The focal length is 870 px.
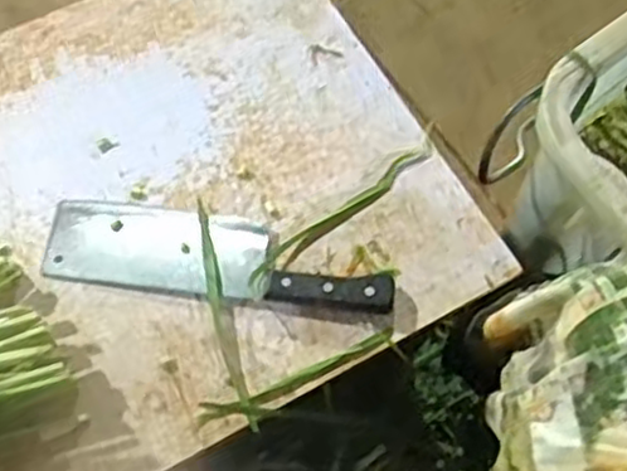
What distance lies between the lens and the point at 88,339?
0.648m

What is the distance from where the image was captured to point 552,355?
0.568 meters

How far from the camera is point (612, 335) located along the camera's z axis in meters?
0.512

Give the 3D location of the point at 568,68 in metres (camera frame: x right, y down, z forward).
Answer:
(0.199, -0.130, 0.685)

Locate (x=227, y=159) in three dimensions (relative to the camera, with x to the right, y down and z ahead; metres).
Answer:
(-0.071, -0.063, 0.711)

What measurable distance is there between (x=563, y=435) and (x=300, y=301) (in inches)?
8.71

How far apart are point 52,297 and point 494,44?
685mm

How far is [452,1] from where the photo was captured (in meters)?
1.155

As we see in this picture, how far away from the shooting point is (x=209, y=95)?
734mm

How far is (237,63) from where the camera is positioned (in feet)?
2.447

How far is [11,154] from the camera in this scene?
2.314 feet

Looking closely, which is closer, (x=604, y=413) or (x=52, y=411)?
(x=604, y=413)

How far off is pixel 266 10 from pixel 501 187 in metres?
0.397

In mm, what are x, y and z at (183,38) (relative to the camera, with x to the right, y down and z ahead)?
(-114, -172, 755)

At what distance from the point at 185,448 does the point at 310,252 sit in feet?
0.596

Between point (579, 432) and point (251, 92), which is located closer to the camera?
point (579, 432)

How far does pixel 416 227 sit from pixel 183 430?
0.242m

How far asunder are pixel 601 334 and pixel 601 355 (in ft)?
0.045

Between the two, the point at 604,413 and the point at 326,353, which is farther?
the point at 326,353

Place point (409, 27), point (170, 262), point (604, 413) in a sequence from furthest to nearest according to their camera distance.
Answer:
point (409, 27), point (170, 262), point (604, 413)

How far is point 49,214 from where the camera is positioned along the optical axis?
2.255 feet

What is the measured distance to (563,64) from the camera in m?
0.691

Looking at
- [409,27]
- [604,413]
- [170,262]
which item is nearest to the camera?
[604,413]
